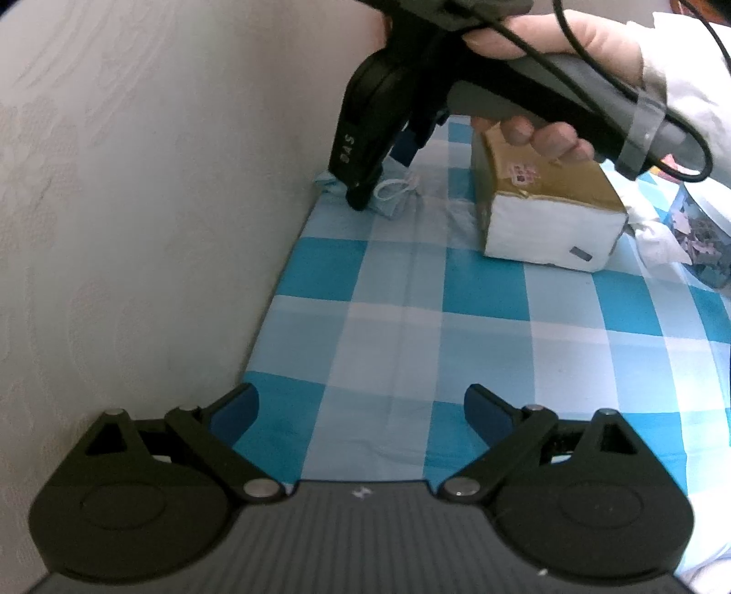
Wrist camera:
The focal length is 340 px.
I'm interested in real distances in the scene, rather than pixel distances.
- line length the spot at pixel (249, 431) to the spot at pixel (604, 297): 24.9 centimeters
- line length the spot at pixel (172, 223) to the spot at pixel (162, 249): 1.2 centimeters
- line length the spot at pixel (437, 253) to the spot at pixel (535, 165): 9.5 centimeters
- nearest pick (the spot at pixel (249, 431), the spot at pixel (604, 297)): The spot at pixel (249, 431)
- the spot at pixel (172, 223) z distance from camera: 12.5 centimeters
